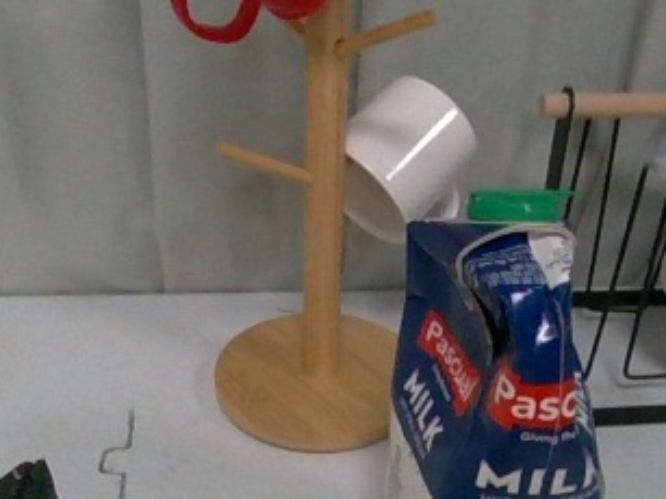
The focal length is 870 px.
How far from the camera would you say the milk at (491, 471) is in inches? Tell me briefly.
Estimated at 11.0 inches.
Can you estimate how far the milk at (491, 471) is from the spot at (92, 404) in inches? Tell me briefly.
11.8 inches or so.
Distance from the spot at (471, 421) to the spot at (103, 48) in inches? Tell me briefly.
Somewhere around 13.2 inches.
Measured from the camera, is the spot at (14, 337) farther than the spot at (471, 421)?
Yes.
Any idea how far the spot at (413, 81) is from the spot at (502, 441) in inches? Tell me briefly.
About 10.4 inches.
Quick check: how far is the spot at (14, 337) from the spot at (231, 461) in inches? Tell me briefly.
Close to 7.6 inches.
